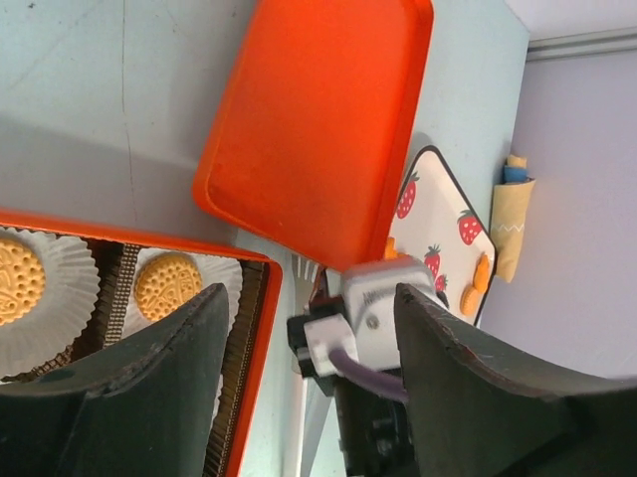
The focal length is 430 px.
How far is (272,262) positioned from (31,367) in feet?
0.51

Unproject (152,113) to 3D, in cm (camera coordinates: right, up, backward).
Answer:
(-10.8, 8.2, -27.8)

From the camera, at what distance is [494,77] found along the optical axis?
649mm

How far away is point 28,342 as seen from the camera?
0.23 meters

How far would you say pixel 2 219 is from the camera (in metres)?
0.19

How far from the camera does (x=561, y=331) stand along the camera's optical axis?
744 millimetres

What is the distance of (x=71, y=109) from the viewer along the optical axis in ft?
0.80

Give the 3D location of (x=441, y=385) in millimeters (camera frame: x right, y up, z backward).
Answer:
(26, -32, -92)

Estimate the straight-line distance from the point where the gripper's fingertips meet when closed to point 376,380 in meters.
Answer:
0.05

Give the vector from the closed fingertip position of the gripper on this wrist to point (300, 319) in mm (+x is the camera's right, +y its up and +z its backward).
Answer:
(-8, -28, -94)

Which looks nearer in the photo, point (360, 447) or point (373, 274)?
point (373, 274)

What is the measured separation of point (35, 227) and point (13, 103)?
76 millimetres

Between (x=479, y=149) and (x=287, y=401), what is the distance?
1.534 feet

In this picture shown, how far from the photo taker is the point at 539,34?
0.72 metres

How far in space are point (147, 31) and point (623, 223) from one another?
73.7 cm

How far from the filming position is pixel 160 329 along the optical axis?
0.10 meters

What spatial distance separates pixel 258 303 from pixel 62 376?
24.5cm

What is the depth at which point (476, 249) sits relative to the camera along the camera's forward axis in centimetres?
69.5

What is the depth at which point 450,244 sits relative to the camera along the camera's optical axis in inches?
24.73

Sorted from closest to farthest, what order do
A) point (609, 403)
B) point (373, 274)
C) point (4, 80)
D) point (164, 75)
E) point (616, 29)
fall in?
point (609, 403), point (373, 274), point (4, 80), point (164, 75), point (616, 29)

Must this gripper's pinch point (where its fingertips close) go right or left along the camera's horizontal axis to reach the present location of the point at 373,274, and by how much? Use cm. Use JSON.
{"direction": "right", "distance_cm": 2.8}

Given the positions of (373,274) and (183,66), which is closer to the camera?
(373,274)

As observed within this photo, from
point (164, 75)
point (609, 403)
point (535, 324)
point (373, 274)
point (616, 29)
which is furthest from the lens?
point (535, 324)

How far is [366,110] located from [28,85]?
0.30 meters

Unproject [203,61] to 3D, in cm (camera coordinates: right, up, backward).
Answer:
(-8.0, 12.4, -29.8)

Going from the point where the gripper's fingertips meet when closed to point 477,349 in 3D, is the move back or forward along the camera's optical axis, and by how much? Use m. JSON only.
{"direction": "back", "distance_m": 0.064}

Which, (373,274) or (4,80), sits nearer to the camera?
(373,274)
